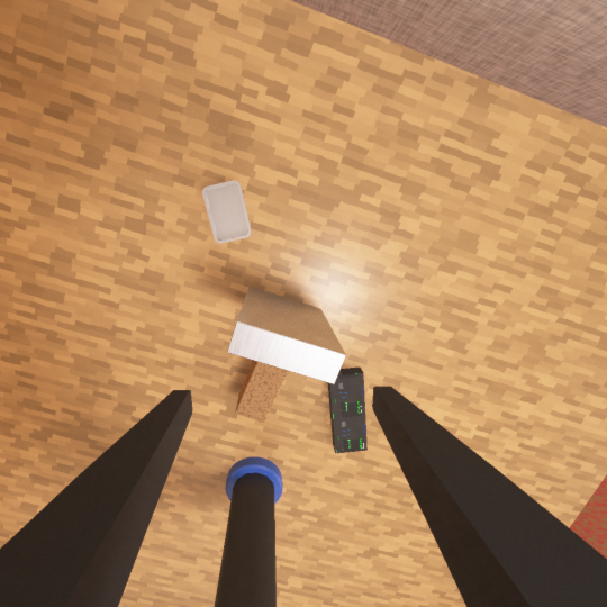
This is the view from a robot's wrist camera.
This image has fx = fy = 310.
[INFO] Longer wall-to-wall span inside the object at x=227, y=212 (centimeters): 6 centimetres
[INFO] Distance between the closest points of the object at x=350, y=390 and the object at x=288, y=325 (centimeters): 7 centimetres
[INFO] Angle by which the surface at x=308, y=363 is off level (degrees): 0 degrees
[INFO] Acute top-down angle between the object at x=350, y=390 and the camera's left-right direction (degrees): 85 degrees
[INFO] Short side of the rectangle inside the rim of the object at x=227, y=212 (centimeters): 4 centimetres
